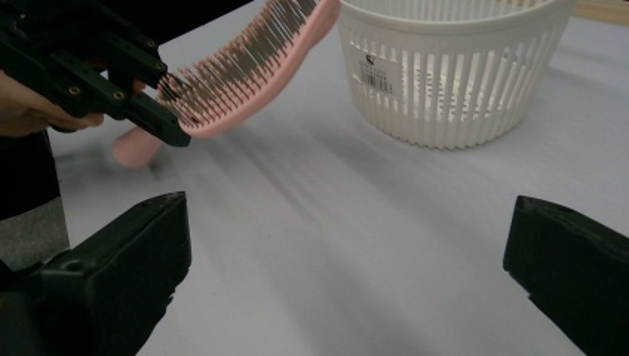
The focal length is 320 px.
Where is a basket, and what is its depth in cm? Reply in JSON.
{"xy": [453, 70], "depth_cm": 18.8}
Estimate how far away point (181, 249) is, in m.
0.08
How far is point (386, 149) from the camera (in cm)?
25.6
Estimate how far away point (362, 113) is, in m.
0.28
